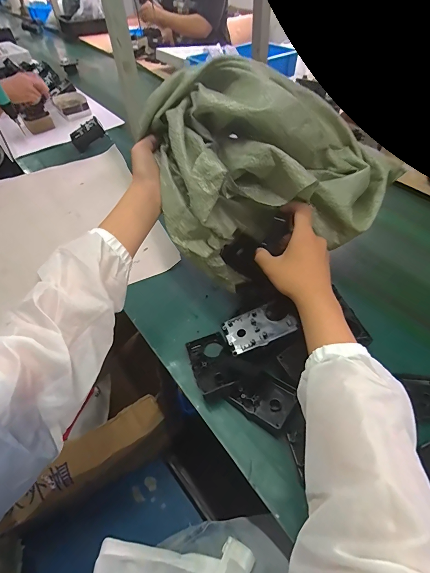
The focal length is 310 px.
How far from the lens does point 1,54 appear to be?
5.241ft

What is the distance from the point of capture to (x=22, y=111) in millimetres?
1135

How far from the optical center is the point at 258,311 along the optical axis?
0.45 metres

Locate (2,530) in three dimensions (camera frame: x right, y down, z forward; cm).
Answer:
(-50.0, 57.6, 72.6)

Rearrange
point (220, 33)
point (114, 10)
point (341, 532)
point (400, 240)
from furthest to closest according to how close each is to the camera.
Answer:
1. point (220, 33)
2. point (400, 240)
3. point (114, 10)
4. point (341, 532)

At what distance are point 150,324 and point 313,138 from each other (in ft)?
1.25

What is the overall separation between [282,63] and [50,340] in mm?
1605

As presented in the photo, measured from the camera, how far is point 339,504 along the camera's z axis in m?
0.24

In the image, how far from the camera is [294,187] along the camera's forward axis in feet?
1.30

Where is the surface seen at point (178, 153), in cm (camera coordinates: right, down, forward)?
(-4.7, -17.3, 40.1)

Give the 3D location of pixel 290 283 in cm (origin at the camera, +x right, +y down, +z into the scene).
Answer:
(10.0, -0.4, 41.0)

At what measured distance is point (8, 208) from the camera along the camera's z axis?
76.9 centimetres

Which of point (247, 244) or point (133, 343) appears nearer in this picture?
point (247, 244)

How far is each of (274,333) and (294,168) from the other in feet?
0.71

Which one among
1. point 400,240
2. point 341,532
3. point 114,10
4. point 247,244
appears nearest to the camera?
point 341,532

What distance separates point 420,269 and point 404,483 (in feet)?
2.80

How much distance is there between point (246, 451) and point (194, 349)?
16.2 centimetres

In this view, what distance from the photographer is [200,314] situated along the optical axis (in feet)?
1.78

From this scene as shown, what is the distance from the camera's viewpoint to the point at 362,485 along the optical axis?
9.10 inches

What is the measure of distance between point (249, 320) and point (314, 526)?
9.56 inches

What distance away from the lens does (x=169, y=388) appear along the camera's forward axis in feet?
2.68

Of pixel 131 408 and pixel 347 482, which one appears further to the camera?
pixel 131 408
